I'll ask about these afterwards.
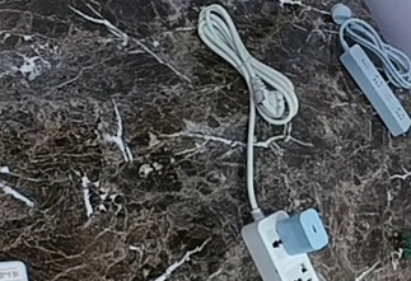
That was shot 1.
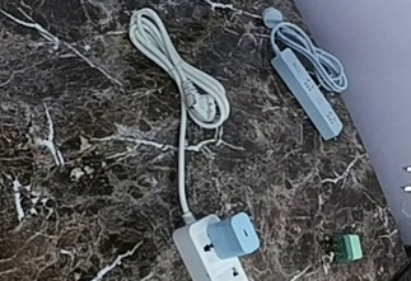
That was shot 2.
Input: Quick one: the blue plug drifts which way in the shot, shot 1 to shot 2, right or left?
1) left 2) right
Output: 1
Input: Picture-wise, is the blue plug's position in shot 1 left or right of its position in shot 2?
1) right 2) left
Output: 1
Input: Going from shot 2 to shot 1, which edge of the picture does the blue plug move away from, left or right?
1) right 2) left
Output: 2
